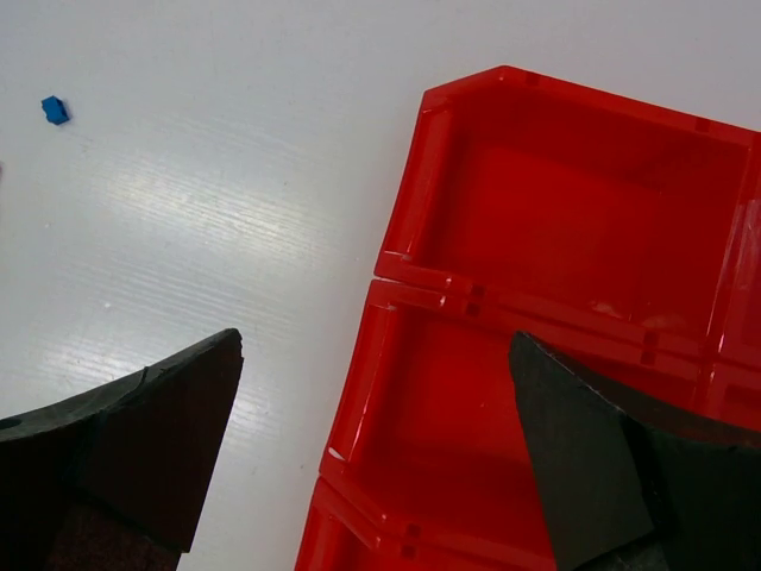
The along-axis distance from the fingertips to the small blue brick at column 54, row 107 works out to 21.1 cm.
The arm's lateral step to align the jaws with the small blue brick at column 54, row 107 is 22.6 cm left.
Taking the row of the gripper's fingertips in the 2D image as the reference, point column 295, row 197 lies above it.
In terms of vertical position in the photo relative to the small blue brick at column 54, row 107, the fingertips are further down.
